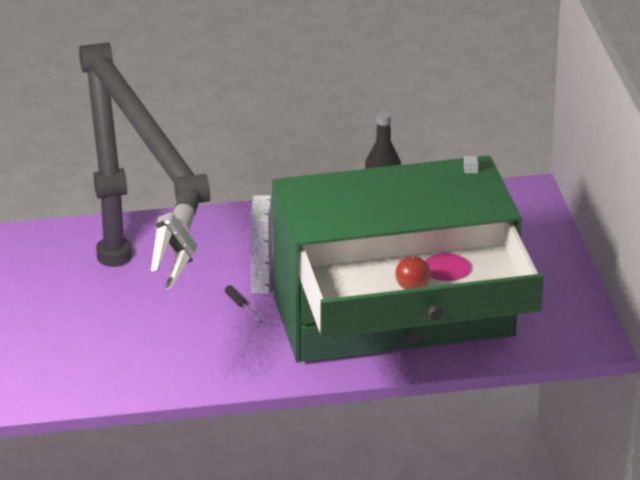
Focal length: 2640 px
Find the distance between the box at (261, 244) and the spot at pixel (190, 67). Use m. about 2.33 meters
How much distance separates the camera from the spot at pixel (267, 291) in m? about 5.47 meters
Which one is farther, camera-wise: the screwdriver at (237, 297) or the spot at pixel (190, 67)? the spot at pixel (190, 67)
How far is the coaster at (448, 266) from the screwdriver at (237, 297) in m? about 0.49 meters
